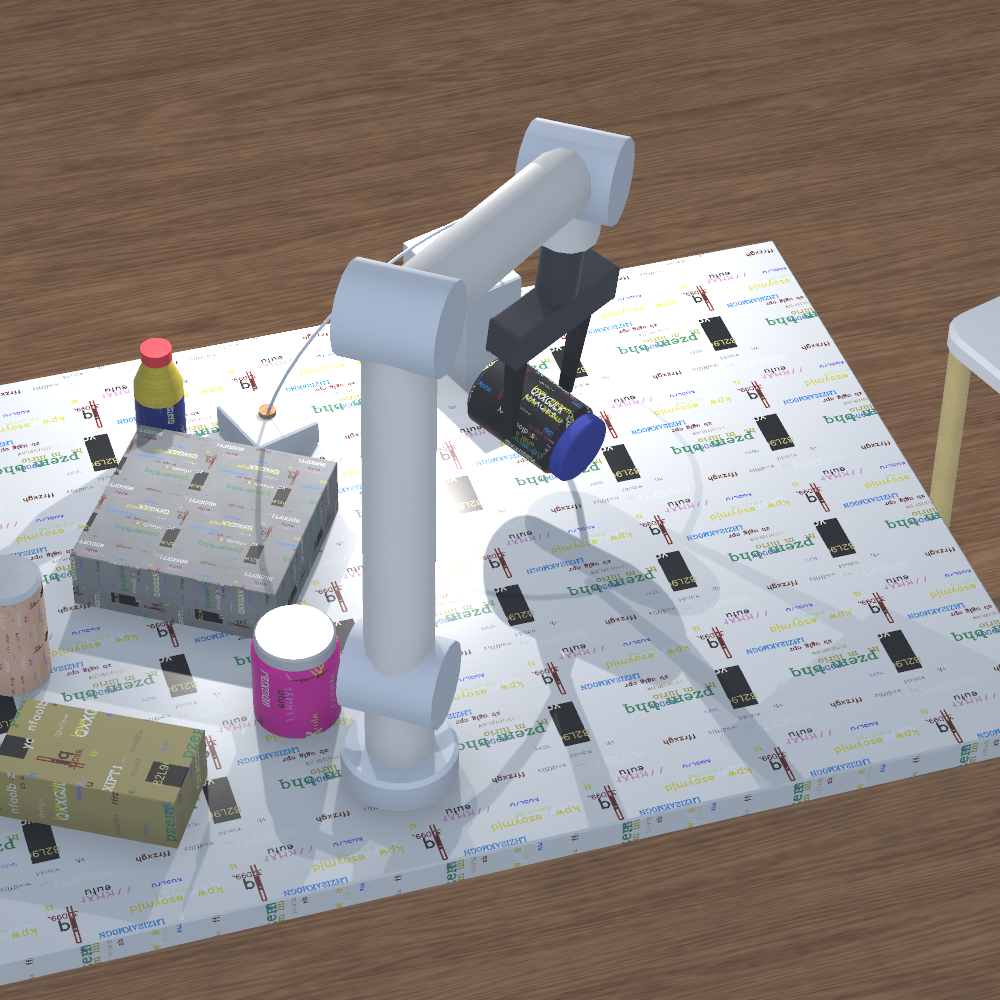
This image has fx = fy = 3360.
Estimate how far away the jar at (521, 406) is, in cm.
319.3
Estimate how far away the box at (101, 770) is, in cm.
294.0
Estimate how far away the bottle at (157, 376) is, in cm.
332.3
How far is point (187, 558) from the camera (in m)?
3.089
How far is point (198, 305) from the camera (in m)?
4.578
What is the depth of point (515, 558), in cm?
318.6
